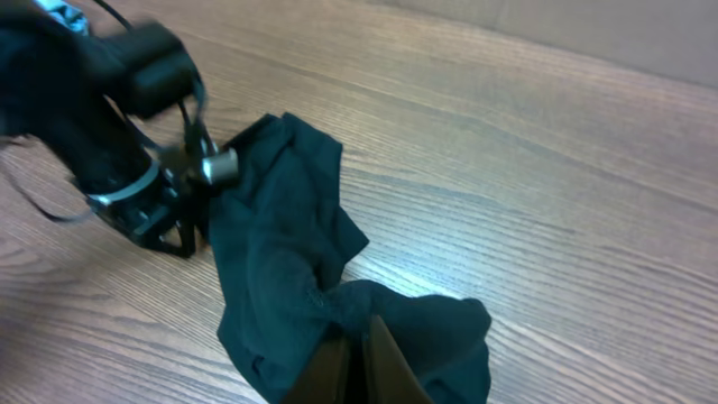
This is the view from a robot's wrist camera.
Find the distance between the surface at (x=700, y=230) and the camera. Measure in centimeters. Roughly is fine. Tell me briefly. The distance between the lens and the surface at (x=700, y=230) is 40 cm.
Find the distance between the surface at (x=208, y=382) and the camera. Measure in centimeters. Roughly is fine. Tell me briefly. The surface at (x=208, y=382) sits 38 cm from the camera.
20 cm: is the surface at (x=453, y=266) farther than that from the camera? yes
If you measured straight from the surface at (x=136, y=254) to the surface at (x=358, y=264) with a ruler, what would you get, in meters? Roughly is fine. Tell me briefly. Taking depth into account, the surface at (x=136, y=254) and the surface at (x=358, y=264) are 0.27 m apart.
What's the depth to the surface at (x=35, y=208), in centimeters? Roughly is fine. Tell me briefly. Looking through the camera, the surface at (x=35, y=208) is about 47 cm away.
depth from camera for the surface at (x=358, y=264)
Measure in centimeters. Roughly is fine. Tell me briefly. The surface at (x=358, y=264) appears at a camera distance of 41 cm.
